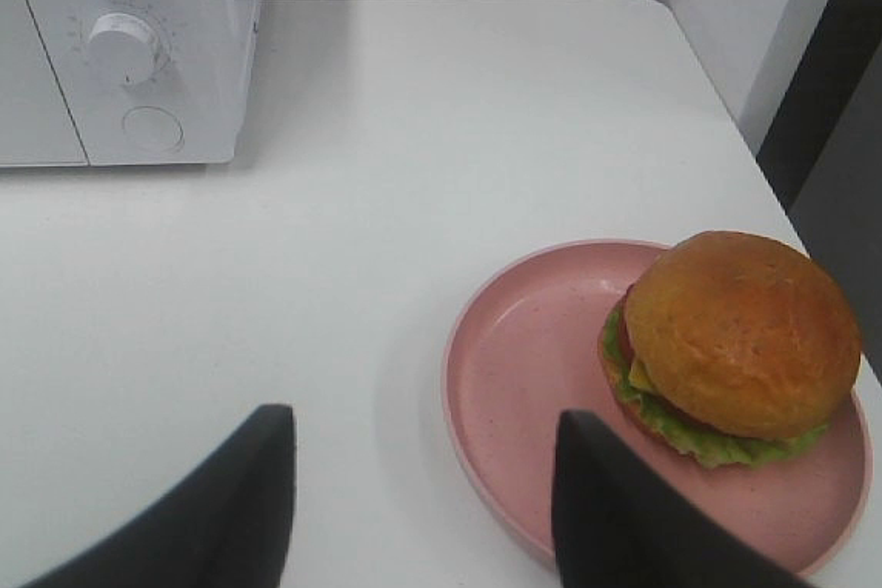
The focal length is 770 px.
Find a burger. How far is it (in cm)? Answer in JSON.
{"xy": [730, 350], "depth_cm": 33.2}
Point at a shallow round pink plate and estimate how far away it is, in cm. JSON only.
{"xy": [521, 362], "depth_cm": 41.4}
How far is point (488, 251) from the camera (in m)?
0.48
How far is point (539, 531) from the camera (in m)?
0.35
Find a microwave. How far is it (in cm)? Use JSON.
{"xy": [97, 39], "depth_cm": 41.8}
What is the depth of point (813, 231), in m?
1.23
